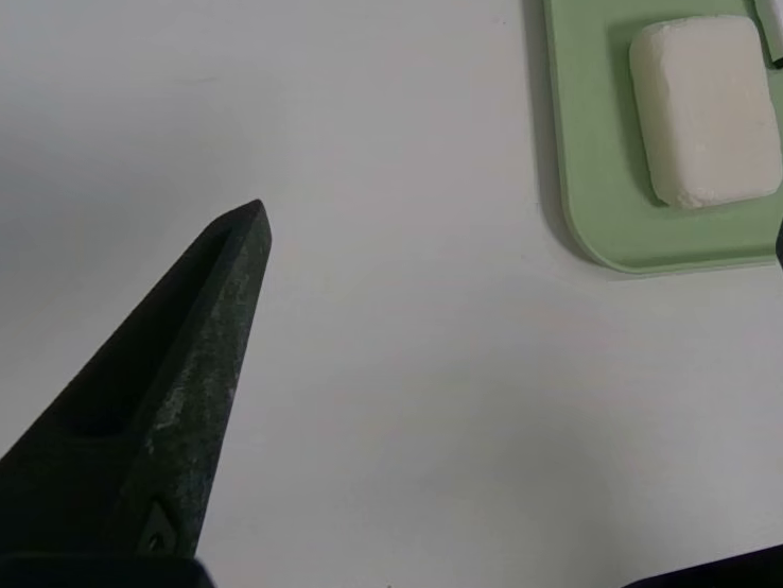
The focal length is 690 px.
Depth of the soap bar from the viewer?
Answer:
As far as I can tell, the soap bar is 30.6 centimeters from the camera.
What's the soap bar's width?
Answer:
For the soap bar, the width is 6.2 centimeters.
